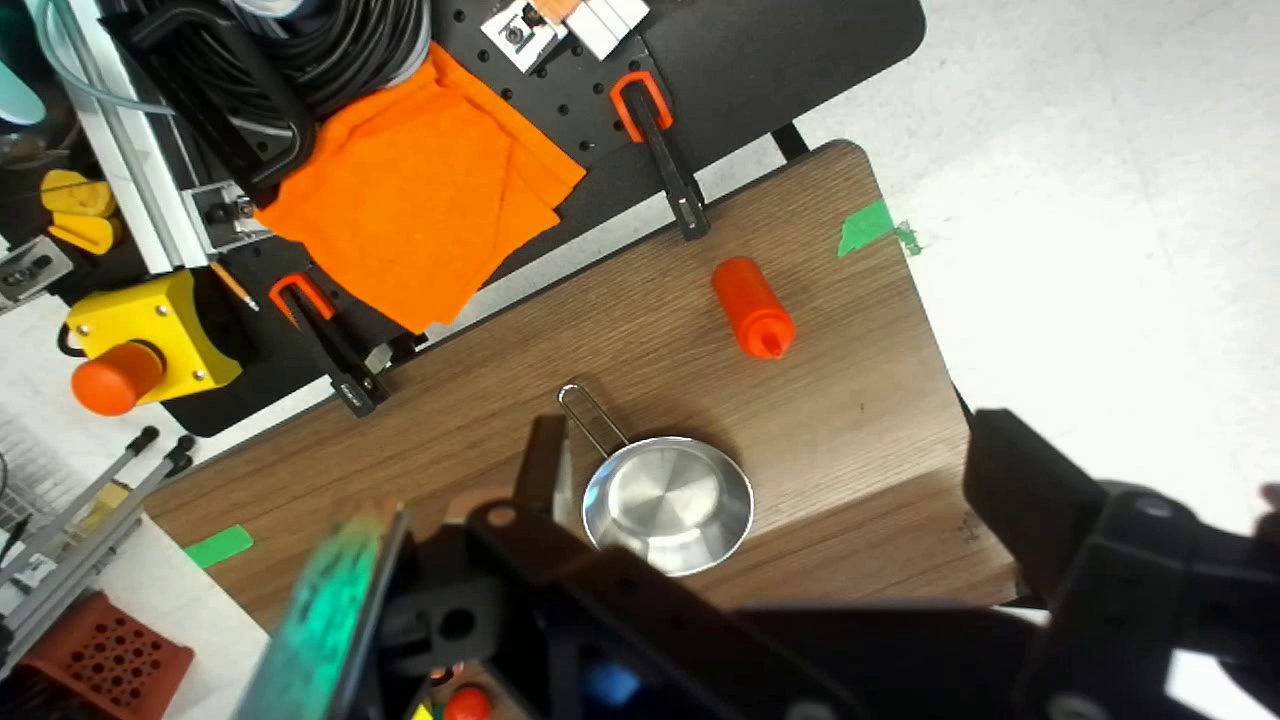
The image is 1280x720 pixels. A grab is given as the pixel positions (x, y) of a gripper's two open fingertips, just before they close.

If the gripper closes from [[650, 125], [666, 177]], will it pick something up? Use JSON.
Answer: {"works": false, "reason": "too_narrow"}

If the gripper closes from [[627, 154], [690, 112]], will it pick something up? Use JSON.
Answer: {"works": true}

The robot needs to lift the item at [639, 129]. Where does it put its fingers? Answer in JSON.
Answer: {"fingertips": [[634, 166], [683, 137]]}

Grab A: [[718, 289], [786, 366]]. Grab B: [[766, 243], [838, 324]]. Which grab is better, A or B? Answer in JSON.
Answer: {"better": "A", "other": "misses"}

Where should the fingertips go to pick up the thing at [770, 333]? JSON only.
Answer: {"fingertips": [[719, 337], [802, 301]]}

